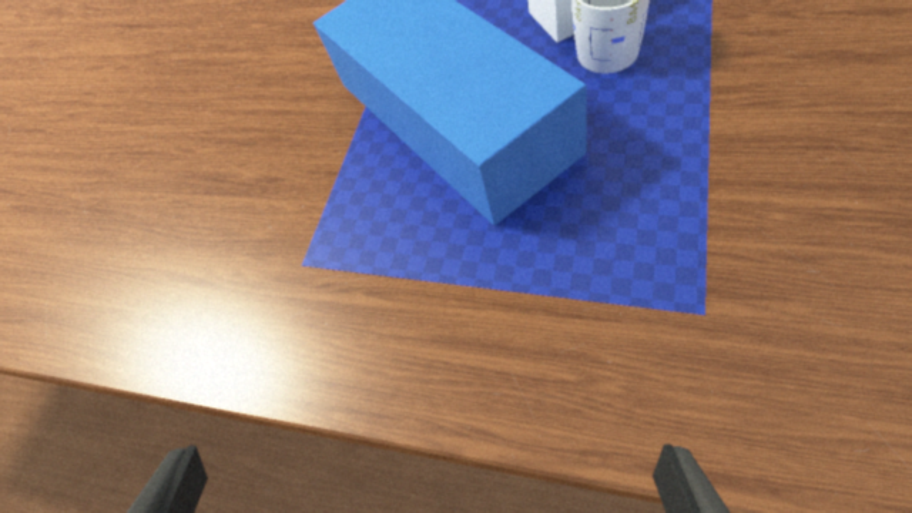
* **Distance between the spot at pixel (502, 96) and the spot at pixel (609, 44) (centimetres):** 11.9
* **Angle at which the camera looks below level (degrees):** 58
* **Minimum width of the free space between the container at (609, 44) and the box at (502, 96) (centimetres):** 6.0
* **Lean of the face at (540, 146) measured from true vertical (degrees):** 0
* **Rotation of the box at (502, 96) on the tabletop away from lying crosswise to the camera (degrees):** 52
